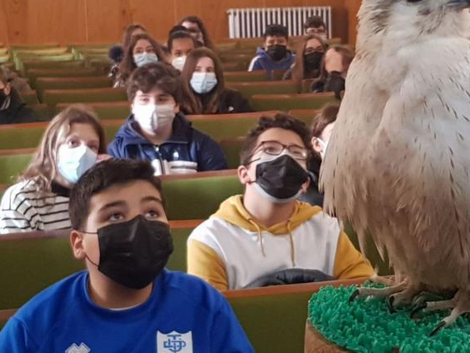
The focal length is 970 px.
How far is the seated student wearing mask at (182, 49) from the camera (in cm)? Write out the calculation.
Opposite edges: (189, 31), (169, 62)
True span ≈ 31.1 cm
Apparent span = √((189 - 169)² + (62 - 31)²) = 37 px
Distance = focal length × true span / apparent span = 970 × 31.1 / 37 = 815.3 cm
